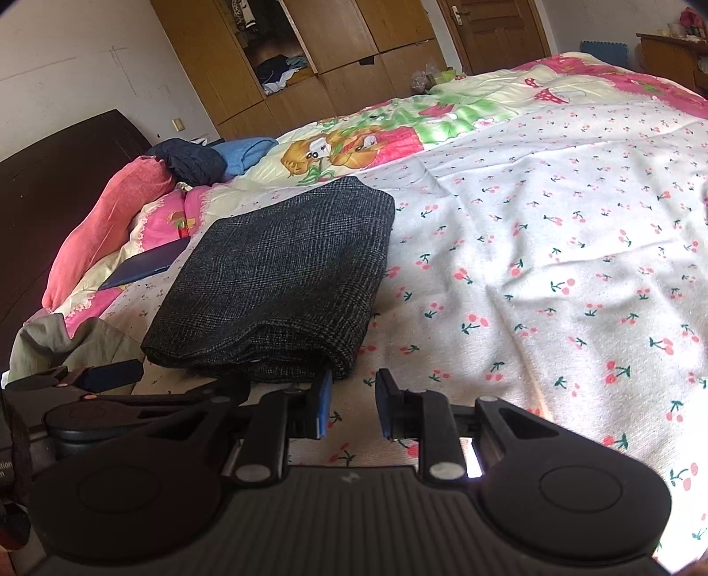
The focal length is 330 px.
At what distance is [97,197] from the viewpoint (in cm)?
87.7

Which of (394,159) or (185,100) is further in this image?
(185,100)

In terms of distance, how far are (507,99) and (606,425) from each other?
681 mm

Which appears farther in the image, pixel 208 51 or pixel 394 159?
pixel 208 51

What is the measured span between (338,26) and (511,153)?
6.438ft

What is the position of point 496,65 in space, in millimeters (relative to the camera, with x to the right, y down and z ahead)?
(1205, -1928, 1987)

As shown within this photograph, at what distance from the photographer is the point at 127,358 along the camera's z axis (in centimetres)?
31.2

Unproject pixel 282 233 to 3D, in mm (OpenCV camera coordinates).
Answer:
(-61, -62, 294)

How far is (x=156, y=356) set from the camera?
250mm

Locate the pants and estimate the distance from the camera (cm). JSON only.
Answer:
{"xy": [283, 274], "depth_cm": 27.3}

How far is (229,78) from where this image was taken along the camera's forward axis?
1.767m

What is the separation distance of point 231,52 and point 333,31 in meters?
0.699

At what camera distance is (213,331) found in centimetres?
25.4

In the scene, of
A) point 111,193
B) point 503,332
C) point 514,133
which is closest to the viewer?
point 503,332

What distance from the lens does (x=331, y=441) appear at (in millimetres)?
168

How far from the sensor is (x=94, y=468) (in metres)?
0.043

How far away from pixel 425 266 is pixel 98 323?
1.222 feet

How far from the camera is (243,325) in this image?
0.224 m
